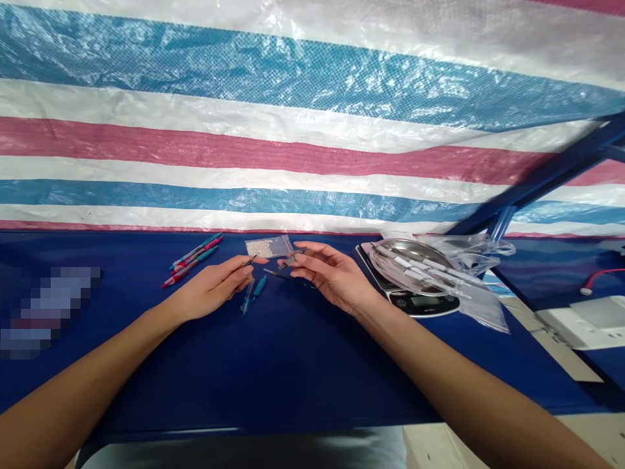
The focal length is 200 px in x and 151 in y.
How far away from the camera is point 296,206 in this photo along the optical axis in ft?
1.490

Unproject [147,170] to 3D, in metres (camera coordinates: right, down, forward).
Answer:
(-0.297, -0.155, 0.320)

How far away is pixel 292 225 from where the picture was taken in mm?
496

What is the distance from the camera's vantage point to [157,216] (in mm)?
406

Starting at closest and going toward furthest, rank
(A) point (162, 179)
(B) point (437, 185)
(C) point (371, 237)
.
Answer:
(A) point (162, 179), (B) point (437, 185), (C) point (371, 237)

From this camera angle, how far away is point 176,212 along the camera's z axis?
0.415m

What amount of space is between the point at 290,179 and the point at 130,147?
10.90 inches

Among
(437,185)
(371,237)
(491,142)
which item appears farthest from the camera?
(371,237)

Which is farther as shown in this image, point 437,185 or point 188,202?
point 437,185

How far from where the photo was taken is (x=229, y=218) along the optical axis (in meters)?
0.442

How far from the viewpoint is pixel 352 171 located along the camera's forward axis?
38.5 centimetres

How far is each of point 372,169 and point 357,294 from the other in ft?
0.939

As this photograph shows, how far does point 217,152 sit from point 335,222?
313 millimetres

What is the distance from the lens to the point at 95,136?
10.10 inches

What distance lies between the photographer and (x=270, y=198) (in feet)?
1.392

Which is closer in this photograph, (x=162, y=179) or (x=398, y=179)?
(x=162, y=179)

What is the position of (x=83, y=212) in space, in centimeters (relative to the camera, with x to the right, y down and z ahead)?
(-49.2, -6.4, 35.6)

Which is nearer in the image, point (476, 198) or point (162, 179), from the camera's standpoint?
point (162, 179)

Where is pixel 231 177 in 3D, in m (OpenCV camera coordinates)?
(-0.152, -0.142, 0.358)

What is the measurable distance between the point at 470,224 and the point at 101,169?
78.0cm

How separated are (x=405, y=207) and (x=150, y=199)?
54.2cm

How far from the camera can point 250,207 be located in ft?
1.409

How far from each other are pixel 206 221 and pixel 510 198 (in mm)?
623
